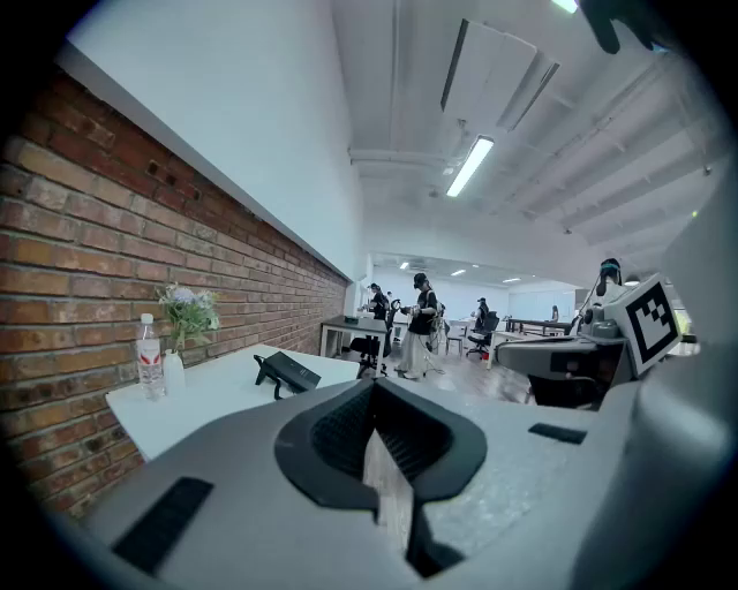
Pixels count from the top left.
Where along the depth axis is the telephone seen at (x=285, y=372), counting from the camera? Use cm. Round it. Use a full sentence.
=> The telephone seen at (x=285, y=372) has a depth from the camera of 51 cm.
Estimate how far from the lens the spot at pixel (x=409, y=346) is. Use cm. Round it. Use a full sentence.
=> From the lens, the spot at pixel (x=409, y=346) is about 260 cm away.
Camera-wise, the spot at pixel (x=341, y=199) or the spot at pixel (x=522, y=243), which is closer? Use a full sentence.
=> Comparing how far the spot at pixel (x=341, y=199) and the spot at pixel (x=522, y=243) are from the camera, the nearer is the spot at pixel (x=341, y=199).
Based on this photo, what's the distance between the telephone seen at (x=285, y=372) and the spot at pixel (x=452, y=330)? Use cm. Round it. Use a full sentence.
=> In the real scene, the telephone seen at (x=285, y=372) and the spot at pixel (x=452, y=330) are separated by 487 cm, point to point.
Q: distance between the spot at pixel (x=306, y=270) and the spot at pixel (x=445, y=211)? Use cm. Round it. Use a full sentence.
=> Taking depth into account, the spot at pixel (x=306, y=270) and the spot at pixel (x=445, y=211) are 324 cm apart.
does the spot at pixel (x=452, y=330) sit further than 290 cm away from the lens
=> Yes.
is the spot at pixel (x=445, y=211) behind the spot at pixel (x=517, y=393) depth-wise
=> Yes.
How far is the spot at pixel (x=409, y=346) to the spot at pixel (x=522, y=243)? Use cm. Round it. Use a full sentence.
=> Between the spot at pixel (x=409, y=346) and the spot at pixel (x=522, y=243), the distance is 366 cm.
